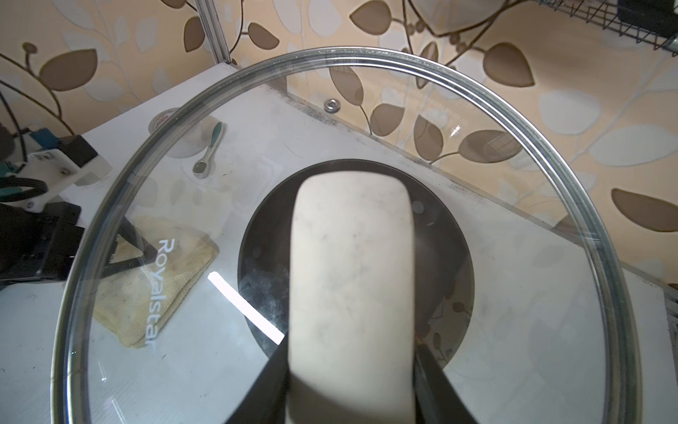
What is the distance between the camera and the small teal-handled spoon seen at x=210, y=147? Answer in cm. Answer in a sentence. As far as I can tell, the small teal-handled spoon seen at x=210, y=147 is 51.8 centimetres from the camera.
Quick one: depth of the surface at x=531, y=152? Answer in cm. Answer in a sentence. The distance from the camera to the surface at x=531, y=152 comes out to 15.3 centimetres.
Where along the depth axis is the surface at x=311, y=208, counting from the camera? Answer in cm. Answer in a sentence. The surface at x=311, y=208 lies at roughly 7.6 centimetres from the camera.
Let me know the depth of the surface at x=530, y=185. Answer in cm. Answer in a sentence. The surface at x=530, y=185 appears at a camera distance of 47.4 centimetres.
